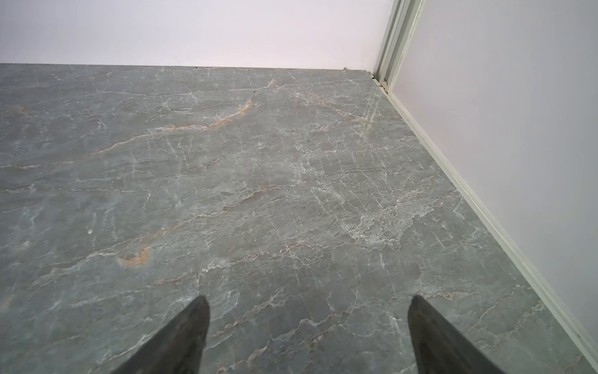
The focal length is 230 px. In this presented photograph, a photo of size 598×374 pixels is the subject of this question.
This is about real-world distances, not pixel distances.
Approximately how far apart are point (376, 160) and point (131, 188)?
26.5cm

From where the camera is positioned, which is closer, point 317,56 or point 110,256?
point 110,256

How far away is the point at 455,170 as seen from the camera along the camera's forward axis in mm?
303

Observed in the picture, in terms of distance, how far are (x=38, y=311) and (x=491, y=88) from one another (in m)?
0.458

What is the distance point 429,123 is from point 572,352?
28.0cm

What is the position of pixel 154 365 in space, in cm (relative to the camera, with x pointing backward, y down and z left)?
(-6.6, 4.7, 4.0)

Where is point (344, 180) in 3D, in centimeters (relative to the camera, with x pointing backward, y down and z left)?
(-25.3, -0.7, -5.2)

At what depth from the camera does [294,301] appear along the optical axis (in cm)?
17.1

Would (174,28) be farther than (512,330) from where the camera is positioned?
Yes

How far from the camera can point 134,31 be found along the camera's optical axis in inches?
13.48

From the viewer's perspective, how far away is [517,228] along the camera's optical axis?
241mm

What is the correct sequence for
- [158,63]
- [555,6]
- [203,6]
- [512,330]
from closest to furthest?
[512,330] → [555,6] → [203,6] → [158,63]

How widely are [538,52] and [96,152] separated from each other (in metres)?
0.469

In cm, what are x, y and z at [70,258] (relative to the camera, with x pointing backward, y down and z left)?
(-17.8, 5.0, 17.2)

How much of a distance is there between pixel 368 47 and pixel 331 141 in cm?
22.9

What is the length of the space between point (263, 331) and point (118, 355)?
87mm

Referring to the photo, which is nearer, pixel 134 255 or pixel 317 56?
pixel 134 255

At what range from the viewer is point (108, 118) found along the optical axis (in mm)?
285

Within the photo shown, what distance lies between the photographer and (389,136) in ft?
1.029

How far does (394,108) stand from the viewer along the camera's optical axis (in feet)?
1.197

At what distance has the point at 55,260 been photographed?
17.6 centimetres

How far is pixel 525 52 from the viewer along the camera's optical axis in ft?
0.753

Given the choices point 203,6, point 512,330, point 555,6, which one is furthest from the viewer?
point 203,6
